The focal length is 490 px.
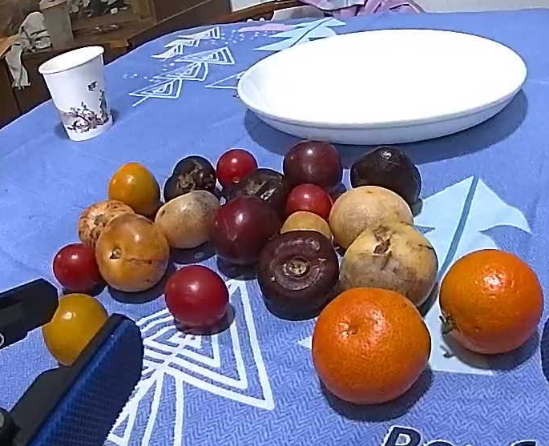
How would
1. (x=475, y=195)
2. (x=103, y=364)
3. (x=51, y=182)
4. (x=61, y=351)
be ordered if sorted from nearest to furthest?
(x=103, y=364), (x=61, y=351), (x=475, y=195), (x=51, y=182)

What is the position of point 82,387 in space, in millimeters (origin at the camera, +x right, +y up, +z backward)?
(-37, -32, -86)

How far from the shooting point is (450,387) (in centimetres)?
19.0

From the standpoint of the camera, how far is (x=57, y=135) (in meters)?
0.51

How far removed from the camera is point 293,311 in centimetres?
23.8

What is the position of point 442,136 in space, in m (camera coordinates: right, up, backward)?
(0.129, 0.066, -0.362)

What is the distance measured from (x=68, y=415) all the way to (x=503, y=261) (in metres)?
0.17

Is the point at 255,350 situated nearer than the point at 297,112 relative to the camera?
Yes

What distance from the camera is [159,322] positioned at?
0.26 m

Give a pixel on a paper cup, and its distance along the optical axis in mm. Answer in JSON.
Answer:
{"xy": [78, 93], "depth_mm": 462}

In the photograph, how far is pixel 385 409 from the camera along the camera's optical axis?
0.19 metres

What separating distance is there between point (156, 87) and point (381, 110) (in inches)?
12.15

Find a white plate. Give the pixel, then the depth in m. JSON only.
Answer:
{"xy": [382, 85], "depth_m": 0.453}

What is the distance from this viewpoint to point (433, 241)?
270 millimetres

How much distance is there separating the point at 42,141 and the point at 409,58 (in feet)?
1.35

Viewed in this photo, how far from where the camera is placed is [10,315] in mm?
161

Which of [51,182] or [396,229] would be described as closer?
[396,229]

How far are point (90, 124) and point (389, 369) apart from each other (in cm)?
42.2

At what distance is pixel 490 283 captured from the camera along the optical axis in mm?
180
